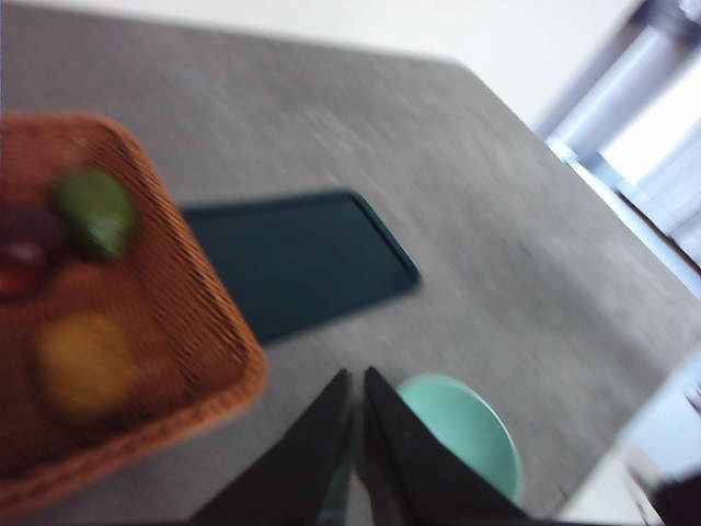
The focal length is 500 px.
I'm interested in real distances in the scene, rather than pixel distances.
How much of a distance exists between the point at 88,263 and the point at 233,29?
52.2 centimetres

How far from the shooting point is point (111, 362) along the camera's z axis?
0.308 m

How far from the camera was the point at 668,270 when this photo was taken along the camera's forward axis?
92.6 cm

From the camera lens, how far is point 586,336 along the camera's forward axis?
0.662 meters

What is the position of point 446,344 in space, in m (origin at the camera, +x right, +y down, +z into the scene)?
(0.093, 0.087, 0.532)

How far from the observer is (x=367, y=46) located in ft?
3.134

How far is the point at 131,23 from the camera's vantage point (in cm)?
65.1

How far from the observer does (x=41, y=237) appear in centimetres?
32.7

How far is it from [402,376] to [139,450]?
0.846 feet

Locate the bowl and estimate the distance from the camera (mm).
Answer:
[467,434], 431 mm

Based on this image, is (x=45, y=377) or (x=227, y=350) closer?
(x=45, y=377)

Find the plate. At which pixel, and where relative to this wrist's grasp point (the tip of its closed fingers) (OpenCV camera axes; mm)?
[297,256], offset (-64, -37, 387)

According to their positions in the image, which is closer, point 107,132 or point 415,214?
point 107,132

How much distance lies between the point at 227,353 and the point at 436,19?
2.917 feet

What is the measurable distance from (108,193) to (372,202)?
0.335 meters

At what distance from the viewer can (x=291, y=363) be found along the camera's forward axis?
1.410 ft

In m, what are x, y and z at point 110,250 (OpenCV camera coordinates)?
(-0.185, -0.010, 0.371)

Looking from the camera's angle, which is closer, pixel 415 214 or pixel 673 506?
pixel 673 506

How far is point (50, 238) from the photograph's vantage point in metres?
0.333
